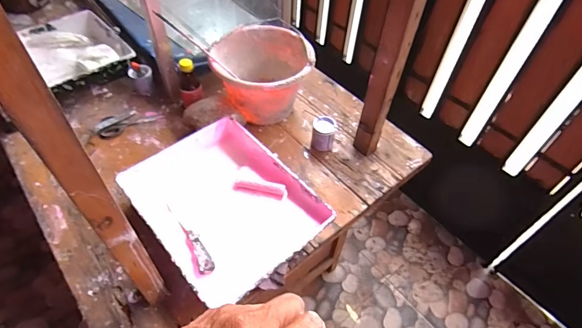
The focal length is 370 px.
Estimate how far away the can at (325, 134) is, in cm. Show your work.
Edge pixels: (324, 115), (324, 152)
True size parallel to the image plane ~ 8.9 cm
Size in the image = 152 - 115 = 37 px
Distance from the camera = focal length * true size / size in the image = 370 * 8.9 / 37 = 89.0 cm
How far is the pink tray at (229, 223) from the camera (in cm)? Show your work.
Edge pixels: (178, 141), (273, 272)
True size parallel to the image plane ~ 32.5 cm
Size in the image = sqrt((273 - 178)**2 + (272 - 141)**2) = 162 px
Distance from the camera = focal length * true size / size in the image = 370 * 32.5 / 162 = 74.2 cm
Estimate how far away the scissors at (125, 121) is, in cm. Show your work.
Edge pixels: (100, 137), (159, 113)
True size parallel to the image plane ~ 16.3 cm
Size in the image = sqrt((159 - 100)**2 + (137 - 113)**2) = 64 px
Distance from the camera = focal length * true size / size in the image = 370 * 16.3 / 64 = 94.2 cm
